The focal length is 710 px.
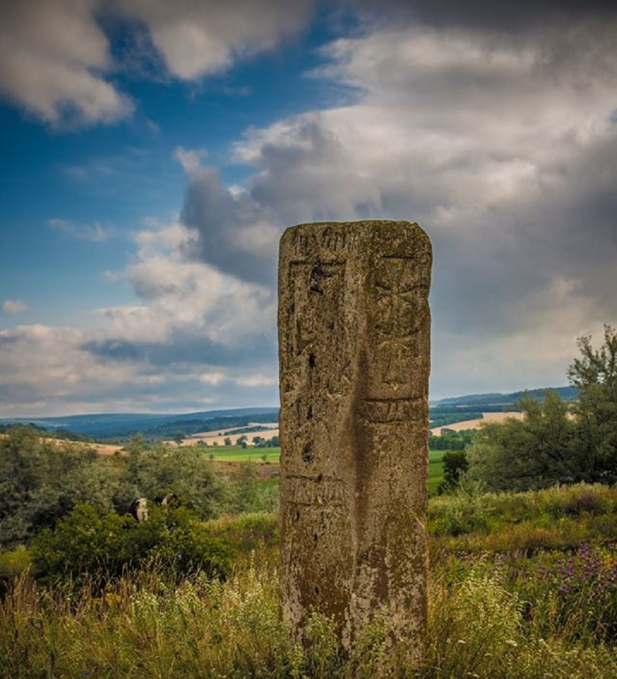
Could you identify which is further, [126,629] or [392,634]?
[126,629]

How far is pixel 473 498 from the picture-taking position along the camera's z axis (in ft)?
60.2

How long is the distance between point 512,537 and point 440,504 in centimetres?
452

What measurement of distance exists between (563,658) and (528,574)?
188 inches

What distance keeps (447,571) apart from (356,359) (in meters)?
6.94

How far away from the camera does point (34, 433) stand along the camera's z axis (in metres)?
39.4

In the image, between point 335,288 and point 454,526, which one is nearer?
point 335,288

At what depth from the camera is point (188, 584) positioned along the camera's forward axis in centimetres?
762

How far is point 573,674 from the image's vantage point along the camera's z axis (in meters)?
5.88

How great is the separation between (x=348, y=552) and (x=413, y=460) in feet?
3.17

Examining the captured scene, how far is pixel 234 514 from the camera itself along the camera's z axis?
29.7 meters

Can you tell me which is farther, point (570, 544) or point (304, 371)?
point (570, 544)

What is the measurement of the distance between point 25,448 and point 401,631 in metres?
35.1

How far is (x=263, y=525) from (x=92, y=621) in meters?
10.6

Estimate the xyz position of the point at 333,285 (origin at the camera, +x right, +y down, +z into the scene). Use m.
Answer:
(0.22, -0.48, 6.29)

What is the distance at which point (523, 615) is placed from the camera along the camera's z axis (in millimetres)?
9492

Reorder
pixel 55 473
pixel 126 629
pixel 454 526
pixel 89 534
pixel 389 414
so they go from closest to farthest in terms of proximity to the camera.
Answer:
pixel 389 414 → pixel 126 629 → pixel 89 534 → pixel 454 526 → pixel 55 473

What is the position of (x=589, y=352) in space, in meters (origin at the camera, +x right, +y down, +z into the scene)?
(14.72, 0.66, 37.38)

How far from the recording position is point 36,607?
9438mm

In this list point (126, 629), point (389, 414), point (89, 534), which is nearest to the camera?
point (389, 414)

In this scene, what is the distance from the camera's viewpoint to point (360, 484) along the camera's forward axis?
6.09m

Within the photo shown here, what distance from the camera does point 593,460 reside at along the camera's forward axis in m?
33.5

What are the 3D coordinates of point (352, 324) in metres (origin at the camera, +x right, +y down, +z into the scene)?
(0.38, -0.13, 6.15)
